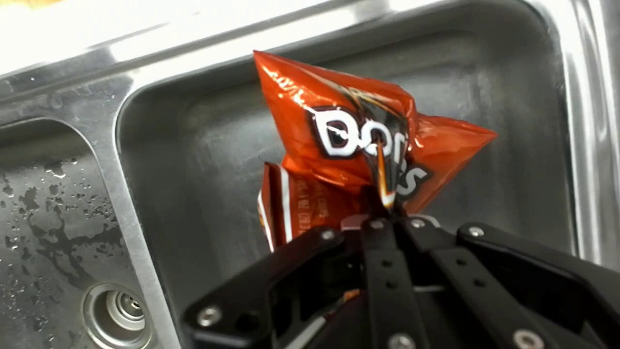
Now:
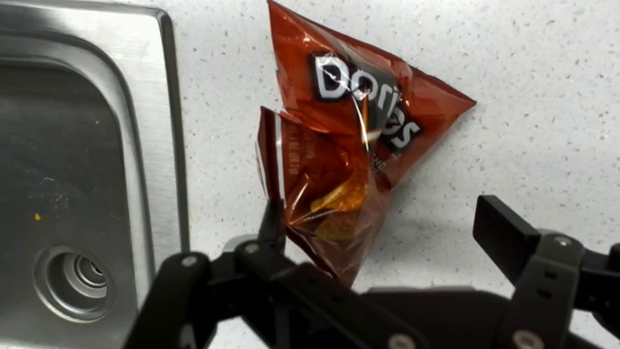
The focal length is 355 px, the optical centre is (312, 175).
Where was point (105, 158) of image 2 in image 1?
hidden
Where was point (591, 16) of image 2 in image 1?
out of view
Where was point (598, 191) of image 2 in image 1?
out of view
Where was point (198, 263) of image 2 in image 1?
on the gripper
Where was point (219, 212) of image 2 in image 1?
out of view
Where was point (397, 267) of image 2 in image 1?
out of view
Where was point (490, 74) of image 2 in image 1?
out of view
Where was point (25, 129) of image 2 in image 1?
hidden
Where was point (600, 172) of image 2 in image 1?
out of view
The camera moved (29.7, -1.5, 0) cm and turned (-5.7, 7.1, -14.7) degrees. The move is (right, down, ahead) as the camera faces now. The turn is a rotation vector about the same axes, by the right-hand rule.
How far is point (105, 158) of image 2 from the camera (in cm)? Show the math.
In image 1: hidden, so can't triangulate
Estimated depth ≈ 35.1 cm
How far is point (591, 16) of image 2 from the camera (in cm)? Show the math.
In image 1: out of view, so can't triangulate
Estimated depth ≈ 20.7 cm
